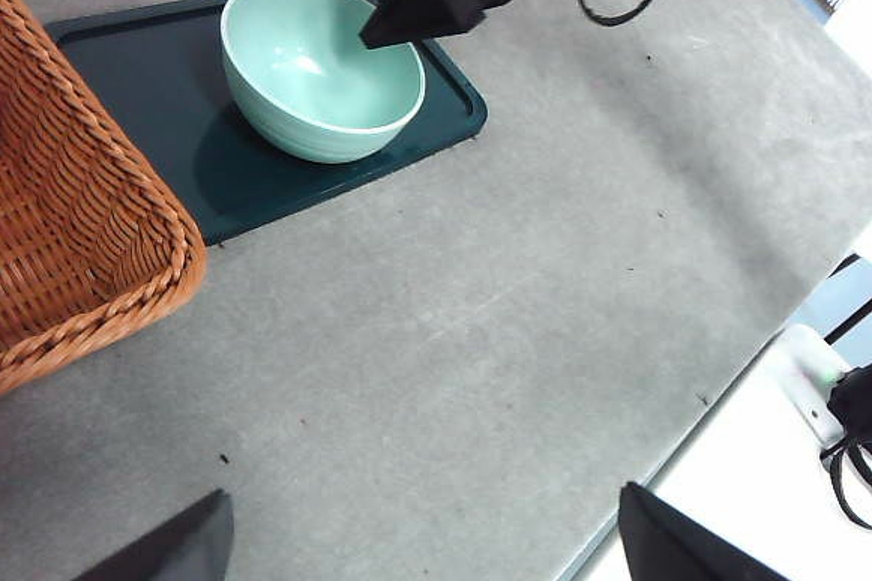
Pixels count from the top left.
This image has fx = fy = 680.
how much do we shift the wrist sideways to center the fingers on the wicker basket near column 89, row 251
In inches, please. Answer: Left by 6.5 in
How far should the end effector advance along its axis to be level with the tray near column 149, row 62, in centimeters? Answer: About 34.5 cm
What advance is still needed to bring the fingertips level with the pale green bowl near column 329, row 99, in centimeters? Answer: About 37.9 cm
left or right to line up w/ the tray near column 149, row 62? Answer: Left
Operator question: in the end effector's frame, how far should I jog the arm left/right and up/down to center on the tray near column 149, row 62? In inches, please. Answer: Left by 6.7 in; up by 3.3 in
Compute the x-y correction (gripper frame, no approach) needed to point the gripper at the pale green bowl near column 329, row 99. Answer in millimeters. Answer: Left by 67 mm; up by 63 mm
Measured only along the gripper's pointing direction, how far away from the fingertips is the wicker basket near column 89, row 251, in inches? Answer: About 8.7 in
